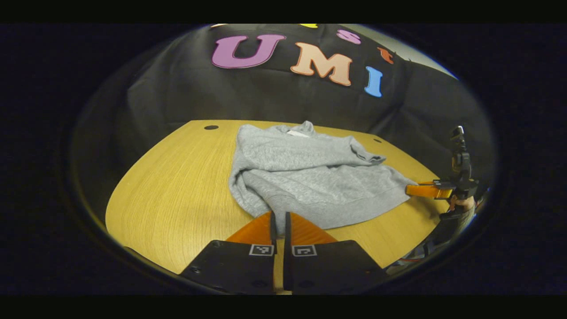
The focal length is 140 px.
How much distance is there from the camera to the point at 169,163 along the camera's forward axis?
0.759ft

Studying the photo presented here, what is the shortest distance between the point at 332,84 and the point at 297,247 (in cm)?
74.5

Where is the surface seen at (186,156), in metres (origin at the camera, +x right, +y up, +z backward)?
(-0.225, 0.017, -0.267)

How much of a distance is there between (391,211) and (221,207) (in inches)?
11.43

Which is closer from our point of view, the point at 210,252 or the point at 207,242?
the point at 210,252

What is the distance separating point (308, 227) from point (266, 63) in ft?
2.33

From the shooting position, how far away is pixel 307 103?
24.95 inches

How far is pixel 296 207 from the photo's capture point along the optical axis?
155 mm

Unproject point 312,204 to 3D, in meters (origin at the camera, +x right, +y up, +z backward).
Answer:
(0.039, -0.068, -0.193)

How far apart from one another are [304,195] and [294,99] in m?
0.58

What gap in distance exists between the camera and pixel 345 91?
1.945ft

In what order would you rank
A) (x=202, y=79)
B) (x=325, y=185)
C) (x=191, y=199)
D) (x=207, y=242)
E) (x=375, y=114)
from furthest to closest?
1. (x=375, y=114)
2. (x=202, y=79)
3. (x=325, y=185)
4. (x=191, y=199)
5. (x=207, y=242)

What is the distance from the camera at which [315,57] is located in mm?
485

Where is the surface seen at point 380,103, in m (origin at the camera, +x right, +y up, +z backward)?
(0.578, 0.407, -0.634)

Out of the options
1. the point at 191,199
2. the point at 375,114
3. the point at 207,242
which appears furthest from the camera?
the point at 375,114

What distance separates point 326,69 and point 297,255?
2.505 ft

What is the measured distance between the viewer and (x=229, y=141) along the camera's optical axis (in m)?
0.38

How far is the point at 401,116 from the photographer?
683mm

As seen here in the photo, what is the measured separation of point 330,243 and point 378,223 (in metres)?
0.16

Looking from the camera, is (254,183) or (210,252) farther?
(254,183)

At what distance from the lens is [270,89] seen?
58.3 cm

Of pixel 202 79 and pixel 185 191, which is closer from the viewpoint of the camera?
pixel 185 191

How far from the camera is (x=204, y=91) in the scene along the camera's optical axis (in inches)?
20.06
